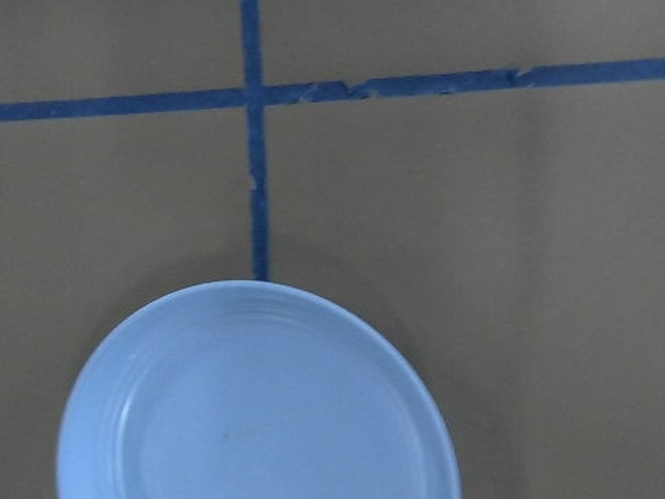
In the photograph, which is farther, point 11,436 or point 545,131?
point 11,436

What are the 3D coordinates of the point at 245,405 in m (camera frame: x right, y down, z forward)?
(-0.045, 0.081, 0.342)

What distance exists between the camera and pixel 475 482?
32.2 centimetres

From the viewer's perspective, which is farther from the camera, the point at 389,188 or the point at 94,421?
the point at 94,421

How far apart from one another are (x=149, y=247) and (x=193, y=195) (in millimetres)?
38

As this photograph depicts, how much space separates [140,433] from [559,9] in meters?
0.303

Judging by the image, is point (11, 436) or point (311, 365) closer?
point (311, 365)

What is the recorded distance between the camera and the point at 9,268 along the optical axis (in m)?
0.370

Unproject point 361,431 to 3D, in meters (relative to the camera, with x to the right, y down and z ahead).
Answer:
(0.015, 0.091, 0.328)

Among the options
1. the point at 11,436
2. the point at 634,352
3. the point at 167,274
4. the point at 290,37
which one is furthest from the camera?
the point at 11,436

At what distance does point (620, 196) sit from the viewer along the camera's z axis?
11.78 inches

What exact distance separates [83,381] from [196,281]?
0.075m

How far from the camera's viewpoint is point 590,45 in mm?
298

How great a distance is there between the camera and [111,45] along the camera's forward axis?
34.9 cm

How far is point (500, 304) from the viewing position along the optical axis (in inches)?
12.38

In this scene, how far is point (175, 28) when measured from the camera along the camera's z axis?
0.341m

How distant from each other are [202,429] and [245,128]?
0.160 meters

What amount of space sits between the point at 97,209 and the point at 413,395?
0.196 metres

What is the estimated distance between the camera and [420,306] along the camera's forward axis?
0.322m

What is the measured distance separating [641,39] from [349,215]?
161 mm

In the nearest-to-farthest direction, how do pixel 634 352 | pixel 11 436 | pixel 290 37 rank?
pixel 634 352, pixel 290 37, pixel 11 436

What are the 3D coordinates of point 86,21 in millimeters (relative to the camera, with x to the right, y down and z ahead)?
(-133, -123, 351)

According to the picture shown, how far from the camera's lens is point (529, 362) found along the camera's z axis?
313 millimetres
